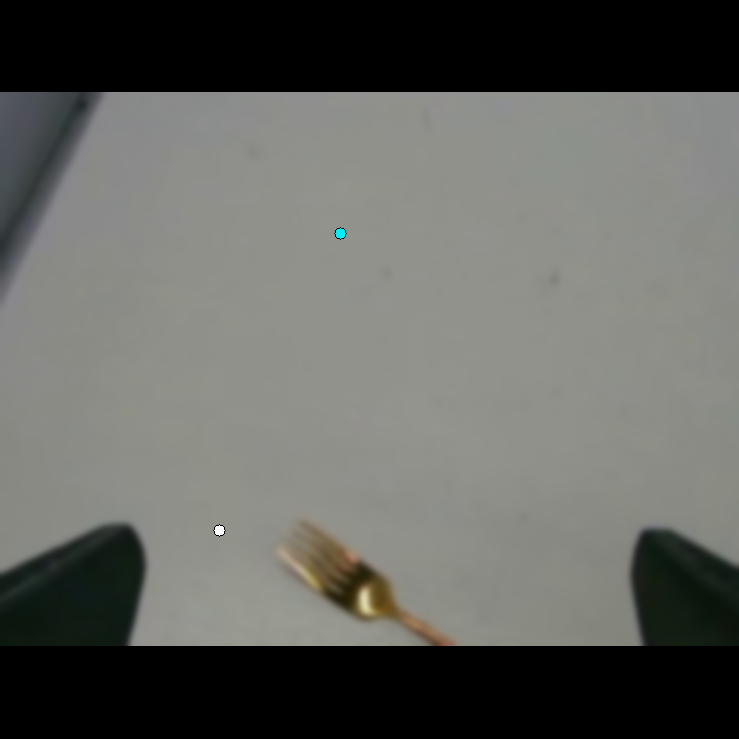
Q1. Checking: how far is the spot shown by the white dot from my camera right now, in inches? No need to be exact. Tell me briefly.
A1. 16 inches or so.

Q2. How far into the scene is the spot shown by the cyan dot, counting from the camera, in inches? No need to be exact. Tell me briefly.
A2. 19 inches, roughly.

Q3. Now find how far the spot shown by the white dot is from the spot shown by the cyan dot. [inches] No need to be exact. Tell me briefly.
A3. Best guess: 7 inches.

